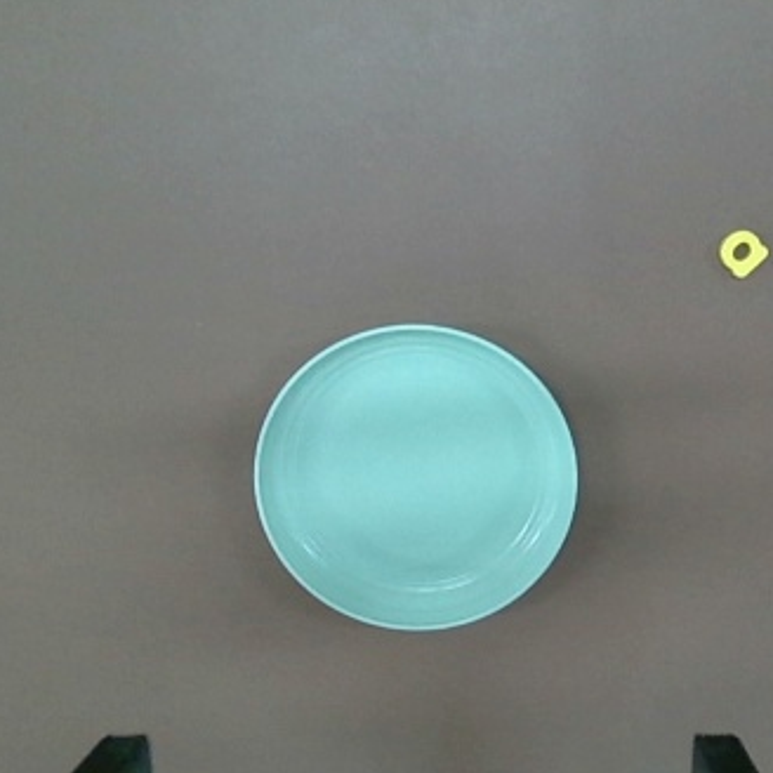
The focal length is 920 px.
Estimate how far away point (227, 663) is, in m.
0.613
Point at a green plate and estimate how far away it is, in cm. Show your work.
Pixel: (415, 451)
Endpoints: (255, 477), (576, 477)
Apparent size = 576 - 255 = 321 px
Real size ≈ 19.6 cm
Depth = focal length × real size / apparent size = 920 × 19.6 / 321 = 56.2 cm
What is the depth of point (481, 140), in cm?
53.4
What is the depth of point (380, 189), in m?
0.540
